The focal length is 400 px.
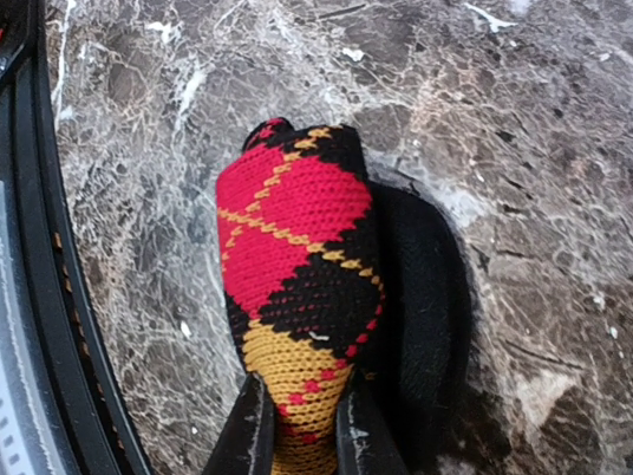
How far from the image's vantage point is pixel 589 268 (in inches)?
3.35

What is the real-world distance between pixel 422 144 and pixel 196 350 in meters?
0.093

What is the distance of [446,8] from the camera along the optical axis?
0.112m

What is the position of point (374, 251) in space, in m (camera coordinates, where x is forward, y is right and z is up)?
(0.079, 0.011, -0.003)

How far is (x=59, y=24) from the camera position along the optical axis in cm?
21.7

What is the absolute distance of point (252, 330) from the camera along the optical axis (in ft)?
0.255

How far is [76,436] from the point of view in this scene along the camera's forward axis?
0.139 meters

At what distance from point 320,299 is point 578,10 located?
0.387 feet

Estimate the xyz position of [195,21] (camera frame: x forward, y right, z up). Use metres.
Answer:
(0.155, -0.052, 0.095)

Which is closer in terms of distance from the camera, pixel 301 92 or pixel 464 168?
pixel 464 168

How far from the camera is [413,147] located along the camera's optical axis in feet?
0.356

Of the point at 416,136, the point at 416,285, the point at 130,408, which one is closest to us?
the point at 416,285

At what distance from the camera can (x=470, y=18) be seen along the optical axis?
0.355 feet

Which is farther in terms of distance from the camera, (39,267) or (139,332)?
(39,267)

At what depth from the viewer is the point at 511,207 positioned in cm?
9.5

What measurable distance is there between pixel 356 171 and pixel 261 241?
0.023 m

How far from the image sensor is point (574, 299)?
0.280 ft

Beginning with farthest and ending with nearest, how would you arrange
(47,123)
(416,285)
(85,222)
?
(47,123) → (85,222) → (416,285)

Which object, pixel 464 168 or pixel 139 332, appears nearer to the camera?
pixel 464 168

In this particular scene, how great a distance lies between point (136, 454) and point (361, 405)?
0.107 m

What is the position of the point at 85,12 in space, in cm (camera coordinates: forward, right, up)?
(20.4, -14.6, 14.6)

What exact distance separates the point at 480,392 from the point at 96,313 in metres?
0.141

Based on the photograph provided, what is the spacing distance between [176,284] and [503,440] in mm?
110
